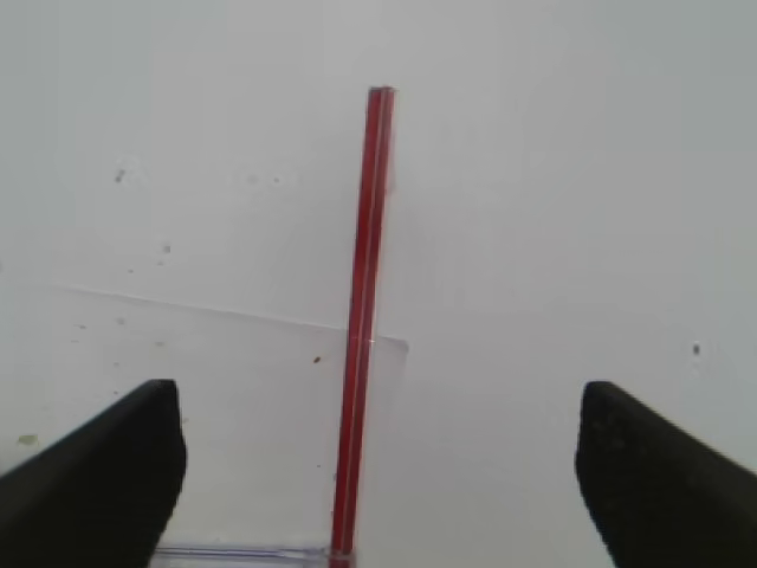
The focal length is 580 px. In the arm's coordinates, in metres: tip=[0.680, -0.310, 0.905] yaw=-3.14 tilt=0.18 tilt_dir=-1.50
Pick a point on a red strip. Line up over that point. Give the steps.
Red strip: at (364, 321)
Spot straight below the gripper: (382, 280)
Error right in the image: about -0.008 m
Error up in the image: about -0.019 m
Image right, in the arm's axes = (cos(yaw), sin(yaw)) = (cos(-3.14), sin(-3.14)) = (-1.000, -0.002)
Image up, in the arm's axes = (-sin(yaw), cos(yaw)) = (0.002, -1.000)
Move = error right * image right + error up * image up = -0.008 * (-1.000, -0.002) + (-0.019) * (0.002, -1.000) = (0.008, 0.019) m
New position = tip + move = (0.680, -0.310) + (0.008, 0.019) = (0.688, -0.291) m
Length of the move = sqrt(0.008^2 + 0.019^2) = 0.021 m
Lined up to begin with (within 0.02 m)? 0.021 >= 0.02, so no
